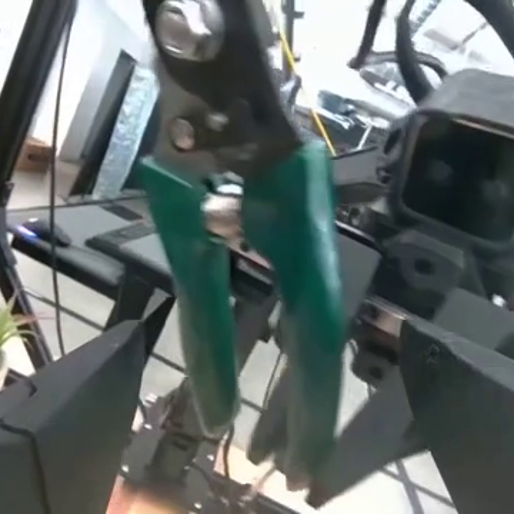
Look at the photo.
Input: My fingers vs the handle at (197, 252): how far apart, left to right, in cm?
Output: Left: 1.8 cm.
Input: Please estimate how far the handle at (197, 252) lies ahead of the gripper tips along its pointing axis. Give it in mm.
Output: 9 mm.
